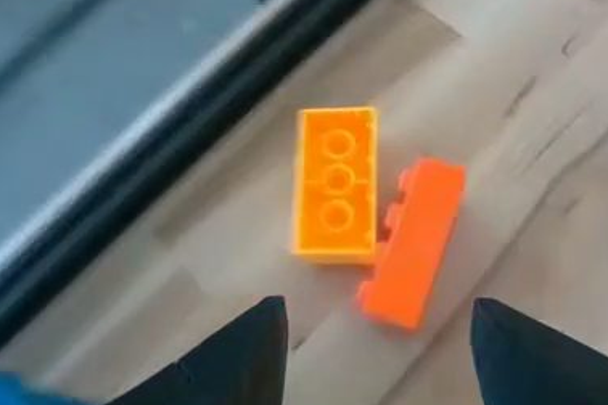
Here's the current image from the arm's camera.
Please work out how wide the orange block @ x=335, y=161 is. 3cm
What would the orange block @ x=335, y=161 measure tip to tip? 7cm
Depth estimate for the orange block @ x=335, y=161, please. 22cm
